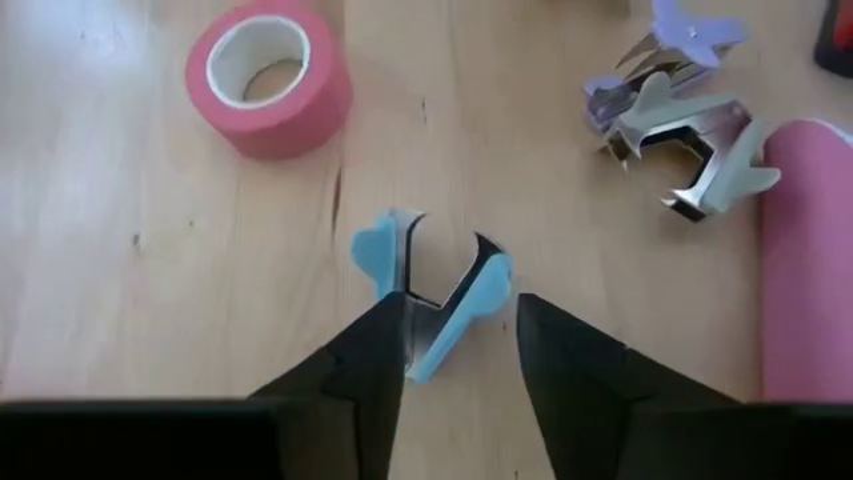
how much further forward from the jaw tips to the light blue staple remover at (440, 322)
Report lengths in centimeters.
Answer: 2.1 cm.
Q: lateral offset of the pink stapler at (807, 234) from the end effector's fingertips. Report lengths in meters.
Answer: Right 0.102 m.
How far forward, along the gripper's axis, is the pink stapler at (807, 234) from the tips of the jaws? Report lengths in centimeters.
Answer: 2.2 cm.
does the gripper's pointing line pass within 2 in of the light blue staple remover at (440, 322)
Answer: Yes.
